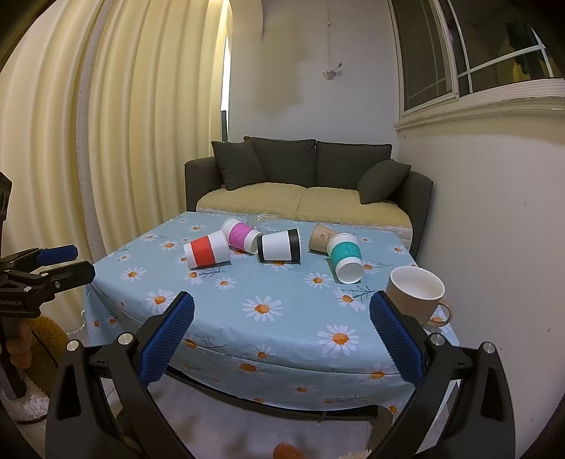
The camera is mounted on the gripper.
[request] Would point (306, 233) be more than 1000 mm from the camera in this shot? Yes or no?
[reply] no
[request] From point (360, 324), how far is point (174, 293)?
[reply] 324 mm
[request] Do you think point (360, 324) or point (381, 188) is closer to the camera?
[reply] point (360, 324)
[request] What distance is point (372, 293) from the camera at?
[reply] 375 mm
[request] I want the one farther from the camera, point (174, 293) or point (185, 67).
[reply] point (185, 67)
